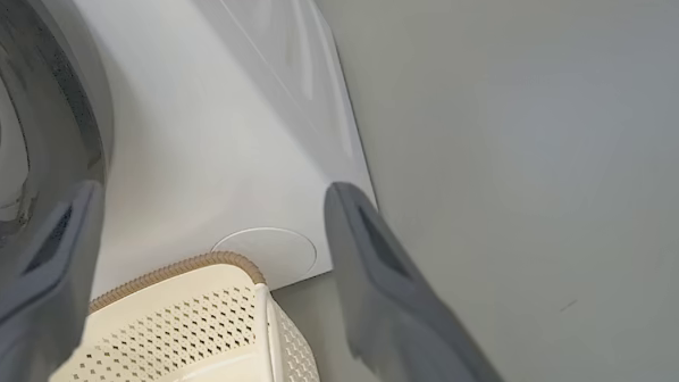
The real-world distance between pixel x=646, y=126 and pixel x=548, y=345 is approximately 8.2 inches.
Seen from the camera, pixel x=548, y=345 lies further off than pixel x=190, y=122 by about 3.0 inches.
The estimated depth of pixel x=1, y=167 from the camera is 14.6 inches.
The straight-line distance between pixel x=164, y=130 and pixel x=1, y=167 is 4.9 inches.
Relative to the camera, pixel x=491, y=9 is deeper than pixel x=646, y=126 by 6.3 inches.
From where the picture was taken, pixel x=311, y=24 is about 25.6 inches away.
